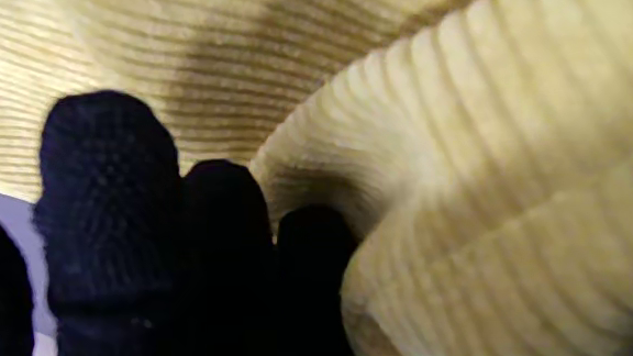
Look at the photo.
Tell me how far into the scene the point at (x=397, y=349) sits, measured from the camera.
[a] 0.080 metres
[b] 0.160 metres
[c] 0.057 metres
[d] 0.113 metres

a

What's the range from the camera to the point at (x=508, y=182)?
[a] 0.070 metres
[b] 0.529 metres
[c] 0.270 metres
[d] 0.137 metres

a

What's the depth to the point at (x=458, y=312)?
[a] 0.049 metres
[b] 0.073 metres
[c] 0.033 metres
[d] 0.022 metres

b

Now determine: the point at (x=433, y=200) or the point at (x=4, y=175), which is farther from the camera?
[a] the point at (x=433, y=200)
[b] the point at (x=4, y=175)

b

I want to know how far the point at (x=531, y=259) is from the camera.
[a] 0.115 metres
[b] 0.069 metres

b

